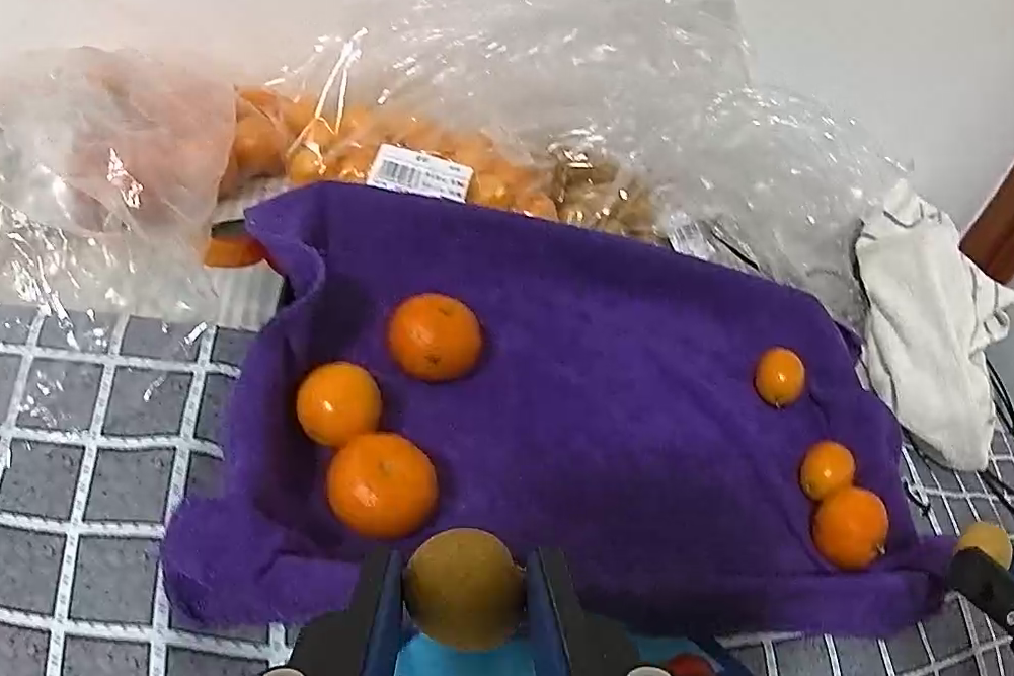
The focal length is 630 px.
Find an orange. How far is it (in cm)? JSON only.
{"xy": [379, 478], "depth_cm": 21.5}
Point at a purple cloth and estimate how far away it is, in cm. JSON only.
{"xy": [610, 428], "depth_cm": 29.3}
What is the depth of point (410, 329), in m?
0.26
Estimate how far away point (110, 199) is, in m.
0.25
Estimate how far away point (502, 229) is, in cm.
32.2
